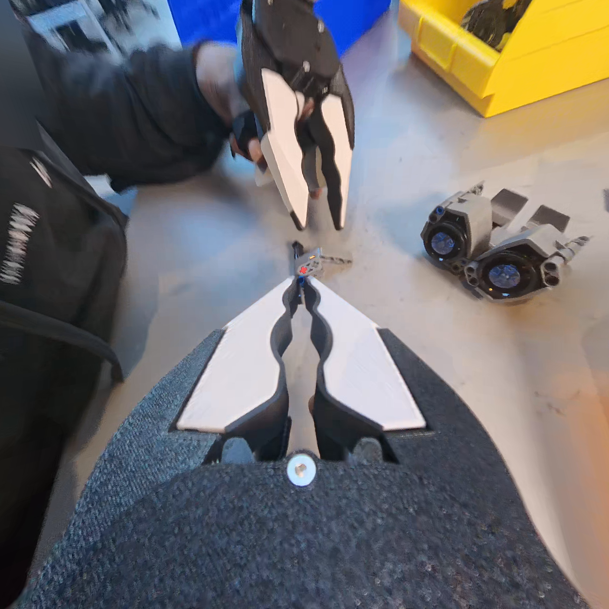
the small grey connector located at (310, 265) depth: 16.1 cm
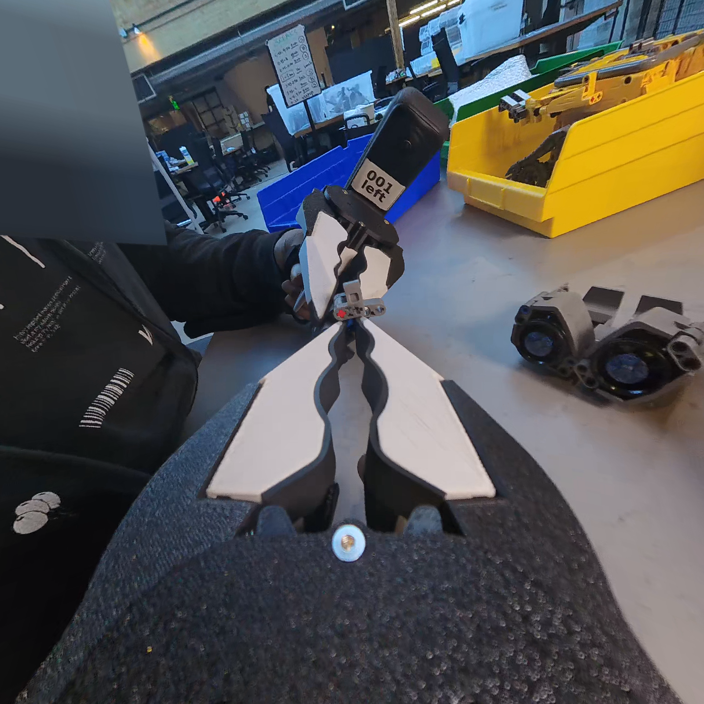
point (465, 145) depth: 41.1 cm
